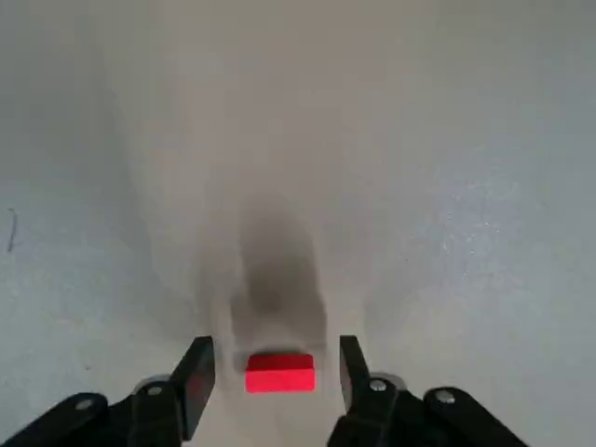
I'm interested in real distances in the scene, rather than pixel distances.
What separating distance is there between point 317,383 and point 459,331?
73 millimetres

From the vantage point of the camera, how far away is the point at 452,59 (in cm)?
14.9

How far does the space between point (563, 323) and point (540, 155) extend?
3.25 inches

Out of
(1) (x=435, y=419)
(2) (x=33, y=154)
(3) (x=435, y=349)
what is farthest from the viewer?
(3) (x=435, y=349)

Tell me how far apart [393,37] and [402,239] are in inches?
3.37

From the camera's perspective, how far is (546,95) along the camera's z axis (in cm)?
15.3

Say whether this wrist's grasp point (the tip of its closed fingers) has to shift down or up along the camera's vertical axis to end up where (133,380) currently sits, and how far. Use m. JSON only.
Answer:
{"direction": "down", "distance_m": 0.020}

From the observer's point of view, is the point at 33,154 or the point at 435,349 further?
the point at 435,349

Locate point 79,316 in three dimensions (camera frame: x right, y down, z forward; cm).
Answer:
(-10.2, 4.2, 16.5)

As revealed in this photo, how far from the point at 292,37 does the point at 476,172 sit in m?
0.097

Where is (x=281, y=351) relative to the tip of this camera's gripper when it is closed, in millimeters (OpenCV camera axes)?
(0, 6, 16)

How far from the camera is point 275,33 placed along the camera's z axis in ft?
0.478

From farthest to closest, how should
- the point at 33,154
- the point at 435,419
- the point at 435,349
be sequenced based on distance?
the point at 435,349 > the point at 33,154 > the point at 435,419

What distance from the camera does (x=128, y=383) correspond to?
6.78 inches

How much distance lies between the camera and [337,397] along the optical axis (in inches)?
6.95

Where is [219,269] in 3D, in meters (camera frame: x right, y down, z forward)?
(-0.036, 0.020, 0.163)

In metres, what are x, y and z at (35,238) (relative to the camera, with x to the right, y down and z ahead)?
(-0.117, 0.006, 0.158)

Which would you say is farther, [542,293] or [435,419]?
[542,293]

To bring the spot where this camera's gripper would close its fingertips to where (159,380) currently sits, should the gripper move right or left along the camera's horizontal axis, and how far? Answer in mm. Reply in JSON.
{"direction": "left", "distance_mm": 35}

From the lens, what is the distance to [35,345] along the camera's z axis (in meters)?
0.167

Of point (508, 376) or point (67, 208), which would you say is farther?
point (508, 376)

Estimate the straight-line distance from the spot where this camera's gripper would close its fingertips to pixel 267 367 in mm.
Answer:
13

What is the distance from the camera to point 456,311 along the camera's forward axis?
0.557 feet

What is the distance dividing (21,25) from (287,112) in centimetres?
11.0

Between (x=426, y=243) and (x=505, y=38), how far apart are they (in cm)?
9.1

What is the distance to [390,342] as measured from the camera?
172 mm

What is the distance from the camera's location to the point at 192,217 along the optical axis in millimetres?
159
